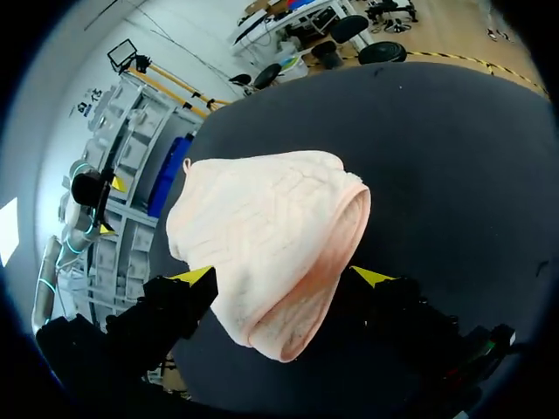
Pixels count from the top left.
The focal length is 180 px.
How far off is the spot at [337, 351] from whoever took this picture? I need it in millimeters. Around 106 millimeters
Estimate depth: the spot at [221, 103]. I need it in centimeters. Around 190.2 centimeters
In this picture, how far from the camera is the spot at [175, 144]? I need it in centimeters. Around 177.8 centimeters
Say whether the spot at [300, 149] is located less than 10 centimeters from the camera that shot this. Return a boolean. False
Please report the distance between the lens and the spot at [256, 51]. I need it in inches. Around 76.6 inches
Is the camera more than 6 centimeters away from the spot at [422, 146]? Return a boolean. True
